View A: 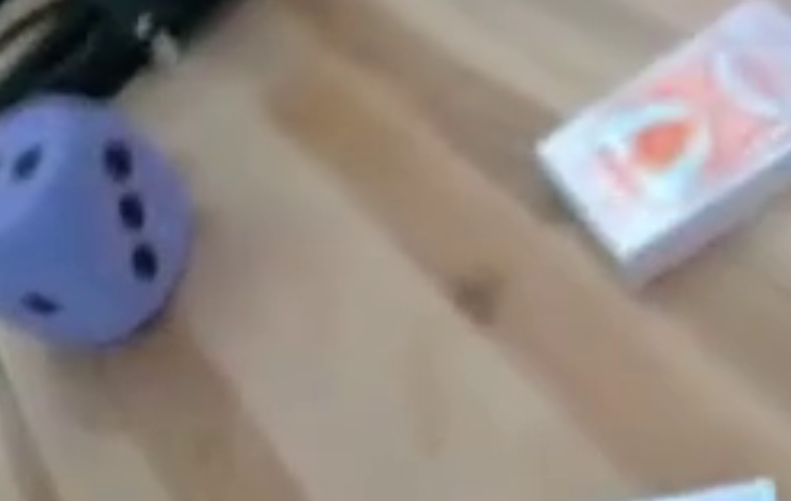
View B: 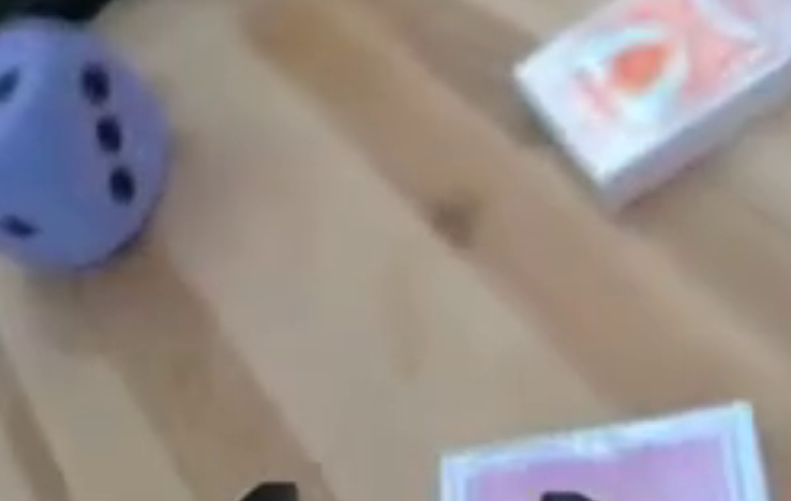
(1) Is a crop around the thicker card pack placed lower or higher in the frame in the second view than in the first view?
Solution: Higher
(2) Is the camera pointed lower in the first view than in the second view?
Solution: No
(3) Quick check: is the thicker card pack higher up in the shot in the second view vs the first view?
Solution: Yes
